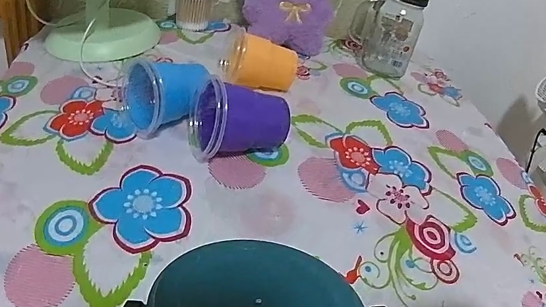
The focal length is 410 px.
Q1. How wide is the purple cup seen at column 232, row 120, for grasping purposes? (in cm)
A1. About 6.1 cm.

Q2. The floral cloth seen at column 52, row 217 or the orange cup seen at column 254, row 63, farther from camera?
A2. The orange cup.

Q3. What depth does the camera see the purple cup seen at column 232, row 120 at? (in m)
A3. About 0.341 m.

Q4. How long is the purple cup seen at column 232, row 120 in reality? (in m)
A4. About 0.097 m.

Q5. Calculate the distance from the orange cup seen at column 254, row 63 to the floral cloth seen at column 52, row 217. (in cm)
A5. About 27.7 cm.

